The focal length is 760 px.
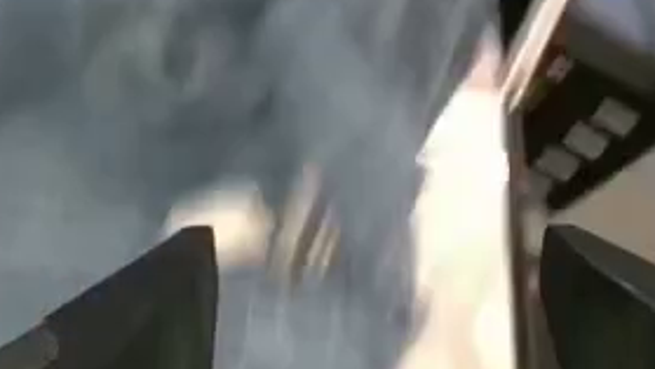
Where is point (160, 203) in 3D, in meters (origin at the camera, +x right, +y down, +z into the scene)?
(-0.086, 0.009, 0.392)

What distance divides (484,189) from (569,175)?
0.30 m

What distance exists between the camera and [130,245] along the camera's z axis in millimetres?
370

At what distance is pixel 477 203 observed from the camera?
1.779 ft

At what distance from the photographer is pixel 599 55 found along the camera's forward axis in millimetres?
709

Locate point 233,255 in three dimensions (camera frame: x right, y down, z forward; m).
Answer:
(-0.049, 0.036, 0.394)

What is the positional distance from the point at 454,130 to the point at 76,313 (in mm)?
513

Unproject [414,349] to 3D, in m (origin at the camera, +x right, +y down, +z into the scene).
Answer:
(0.049, 0.093, 0.440)

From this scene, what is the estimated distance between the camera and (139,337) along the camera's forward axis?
72 mm

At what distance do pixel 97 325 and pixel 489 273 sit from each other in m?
0.45

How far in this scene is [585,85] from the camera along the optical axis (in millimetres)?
729

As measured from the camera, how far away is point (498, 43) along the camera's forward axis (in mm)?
681

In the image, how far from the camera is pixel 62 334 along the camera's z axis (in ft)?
0.24

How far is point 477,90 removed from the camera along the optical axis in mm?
622

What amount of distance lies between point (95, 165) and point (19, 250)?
0.06m

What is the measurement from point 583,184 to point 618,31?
178mm

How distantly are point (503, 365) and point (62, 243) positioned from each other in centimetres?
27.0

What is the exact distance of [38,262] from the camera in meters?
0.34
